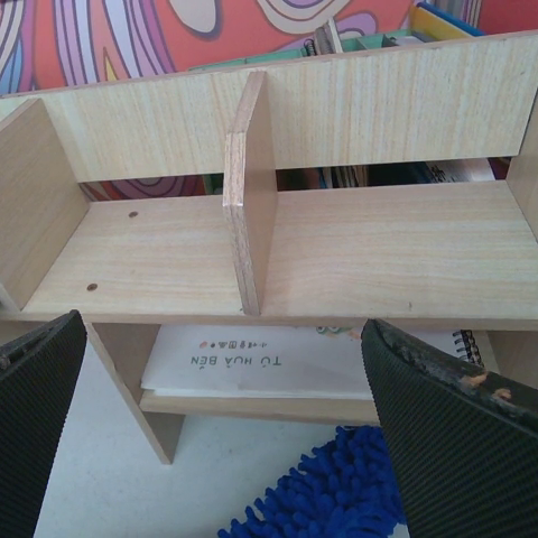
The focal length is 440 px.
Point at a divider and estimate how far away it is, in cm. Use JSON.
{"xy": [249, 176], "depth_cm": 25.1}
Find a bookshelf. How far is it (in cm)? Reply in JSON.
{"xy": [487, 257], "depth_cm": 29.3}
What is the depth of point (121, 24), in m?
0.603
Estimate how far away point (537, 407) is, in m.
0.075
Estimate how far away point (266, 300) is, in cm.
29.9
